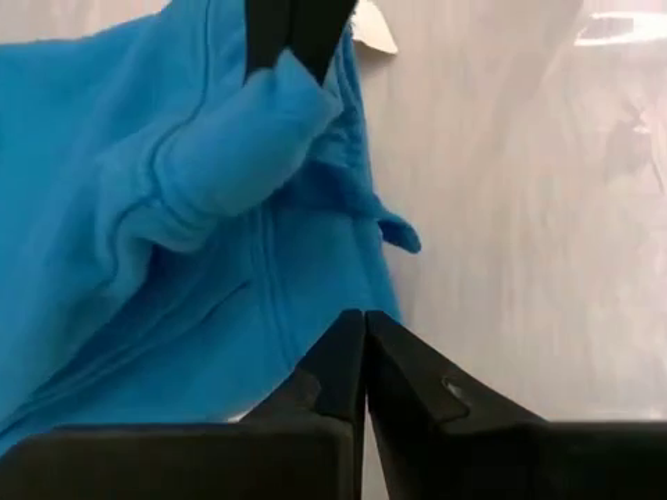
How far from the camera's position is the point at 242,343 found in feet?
0.461

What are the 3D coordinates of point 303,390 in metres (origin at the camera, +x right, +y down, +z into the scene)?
(-0.004, 0.021, 0.066)

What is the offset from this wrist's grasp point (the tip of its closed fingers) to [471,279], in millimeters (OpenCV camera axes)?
(36, -11, 32)

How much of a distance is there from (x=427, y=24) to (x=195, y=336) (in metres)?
0.166

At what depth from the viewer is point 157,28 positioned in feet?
0.492

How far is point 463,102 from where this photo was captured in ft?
0.587

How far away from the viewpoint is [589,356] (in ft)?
0.429

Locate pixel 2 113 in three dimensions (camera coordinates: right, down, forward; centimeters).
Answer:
(-12.4, -5.1, 16.4)

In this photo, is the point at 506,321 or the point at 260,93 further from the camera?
the point at 506,321

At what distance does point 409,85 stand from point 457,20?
1.93 inches

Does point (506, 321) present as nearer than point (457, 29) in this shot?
Yes

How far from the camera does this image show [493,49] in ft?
0.638

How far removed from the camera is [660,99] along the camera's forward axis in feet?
0.596

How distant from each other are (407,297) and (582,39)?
0.488ft

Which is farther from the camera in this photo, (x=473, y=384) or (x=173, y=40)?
(x=173, y=40)

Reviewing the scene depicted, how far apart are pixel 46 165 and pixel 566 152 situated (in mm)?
187

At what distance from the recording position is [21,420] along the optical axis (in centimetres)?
12.9

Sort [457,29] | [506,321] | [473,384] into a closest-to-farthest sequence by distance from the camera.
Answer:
[473,384] → [506,321] → [457,29]

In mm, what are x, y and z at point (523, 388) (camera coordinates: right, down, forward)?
(53, 39, 126)

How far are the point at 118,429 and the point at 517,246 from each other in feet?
0.452

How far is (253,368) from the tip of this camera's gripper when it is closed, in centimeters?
4.6

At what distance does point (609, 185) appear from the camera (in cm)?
16.1

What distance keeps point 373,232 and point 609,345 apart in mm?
77

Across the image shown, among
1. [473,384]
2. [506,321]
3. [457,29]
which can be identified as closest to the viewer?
[473,384]

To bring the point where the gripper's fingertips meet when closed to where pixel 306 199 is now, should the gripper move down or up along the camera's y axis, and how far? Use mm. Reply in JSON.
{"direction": "up", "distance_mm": 37}

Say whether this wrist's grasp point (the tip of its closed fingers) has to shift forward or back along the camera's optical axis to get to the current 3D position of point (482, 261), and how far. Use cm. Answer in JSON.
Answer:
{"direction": "forward", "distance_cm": 3.5}

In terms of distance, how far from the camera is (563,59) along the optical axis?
7.56 inches
